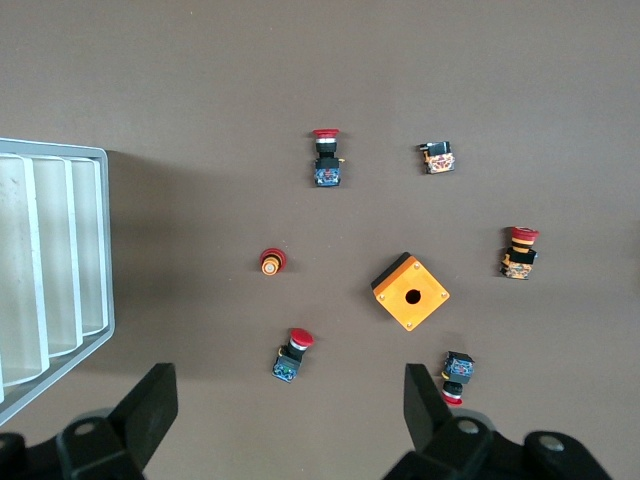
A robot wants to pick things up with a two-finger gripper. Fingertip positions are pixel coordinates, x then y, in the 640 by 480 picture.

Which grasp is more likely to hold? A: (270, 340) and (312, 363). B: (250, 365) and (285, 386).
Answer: A

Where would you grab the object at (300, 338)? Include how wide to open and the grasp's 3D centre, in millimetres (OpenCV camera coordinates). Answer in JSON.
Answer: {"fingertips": [[275, 343], [308, 359]], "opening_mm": 58, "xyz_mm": [-49, 169, 611]}

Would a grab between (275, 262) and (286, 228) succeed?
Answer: No

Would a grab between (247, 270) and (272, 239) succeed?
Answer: No

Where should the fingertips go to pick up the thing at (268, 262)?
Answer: [[266, 277], [280, 245]]

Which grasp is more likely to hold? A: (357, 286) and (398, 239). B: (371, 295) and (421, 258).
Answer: B

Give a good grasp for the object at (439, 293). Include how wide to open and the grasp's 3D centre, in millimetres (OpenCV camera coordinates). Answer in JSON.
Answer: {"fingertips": [[373, 297], [423, 260]], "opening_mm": 90, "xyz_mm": [110, 50, 564]}

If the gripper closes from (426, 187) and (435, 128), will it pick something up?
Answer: Yes

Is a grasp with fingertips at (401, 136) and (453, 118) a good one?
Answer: No

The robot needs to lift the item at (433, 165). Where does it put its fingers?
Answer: [[416, 163], [454, 150]]

